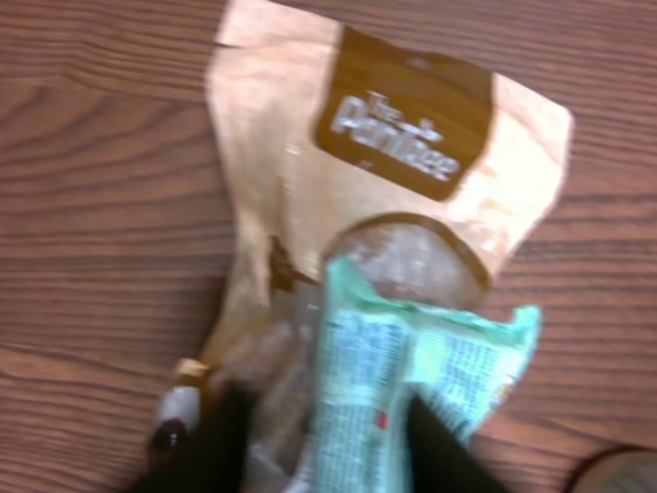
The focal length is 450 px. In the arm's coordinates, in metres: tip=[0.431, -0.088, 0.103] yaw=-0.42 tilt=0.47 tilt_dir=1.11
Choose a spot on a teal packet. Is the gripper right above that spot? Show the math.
Teal packet: at (403, 348)
Going straight down, the gripper lands at: (314, 354)
Offset right in the image ≈ 0.027 m
Offset up in the image ≈ 0.003 m
Image right, in the arm's axes = (cos(yaw), sin(yaw)) = (cos(-0.42), sin(-0.42)) = (0.913, -0.408)
Image up, in the arm's axes = (-sin(yaw), cos(yaw)) = (0.408, 0.913)
Move = offset right × image right + offset up × image up = 0.027 × (0.913, -0.408) + 0.003 × (0.408, 0.913) = (0.026, -0.008) m
Target = tip + move = (0.431, -0.088) + (0.026, -0.008) = (0.457, -0.096) m
Distance to move = √(0.026² + (-0.008)²) = 0.027 m
Lined up (within 0.02 m)? 0.027 ≥ 0.02, so no
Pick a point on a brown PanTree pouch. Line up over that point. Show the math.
Brown PanTree pouch: at (396, 151)
Going straight down, the gripper lands at: (314, 354)
Offset right in the image ≈ 0.032 m
Offset up in the image ≈ 0.073 m
Image right, in the arm's axes = (cos(yaw), sin(yaw)) = (cos(-0.42), sin(-0.42)) = (0.913, -0.408)
Image up, in the arm's axes = (-sin(yaw), cos(yaw)) = (0.408, 0.913)
Move = offset right × image right + offset up × image up = 0.032 × (0.913, -0.408) + 0.073 × (0.408, 0.913) = (0.059, 0.054) m
Target = tip + move = (0.431, -0.088) + (0.059, 0.054) = (0.490, -0.034) m
Distance to move = √(0.059² + 0.054²) = 0.080 m
Lined up before moving (within 0.02 m)? 0.080 ≥ 0.02, so no
